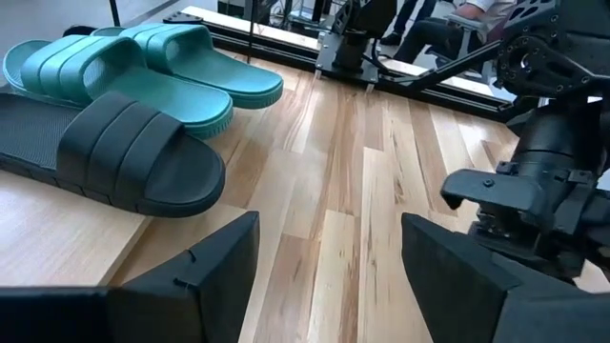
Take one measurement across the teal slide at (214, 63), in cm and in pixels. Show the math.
Real span ≈ 20.5 cm
Opposite edges: (134, 27), (281, 93)
Span in the image = sqrt((281 - 134)^2 + (93 - 27)^2) = 161 px
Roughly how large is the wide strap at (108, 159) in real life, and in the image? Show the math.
Real span ≈ 8.3 cm
Opposite edges: (94, 190), (136, 102)
Span in the image = sqrt((136 - 94)^2 + (190 - 102)^2) = 98 px
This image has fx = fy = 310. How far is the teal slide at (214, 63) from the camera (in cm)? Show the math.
Distance from the camera = focal length * real span / span in the image = 310 * 20.5 / 161 = 39.5 cm
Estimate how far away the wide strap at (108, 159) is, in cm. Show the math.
Distance from the camera = focal length * real span / span in the image = 310 * 8.3 / 98 = 26.3 cm
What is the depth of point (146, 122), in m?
0.267
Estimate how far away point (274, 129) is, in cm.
46.6
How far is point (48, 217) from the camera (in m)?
0.244
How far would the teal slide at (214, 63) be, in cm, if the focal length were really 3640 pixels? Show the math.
Distance from the camera = focal length * real span / span in the image = 3640 * 20.5 / 161 = 463.5 cm
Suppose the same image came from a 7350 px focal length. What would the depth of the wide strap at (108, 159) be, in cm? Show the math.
Distance from the camera = focal length * real span / span in the image = 7350 * 8.3 / 98 = 622.5 cm
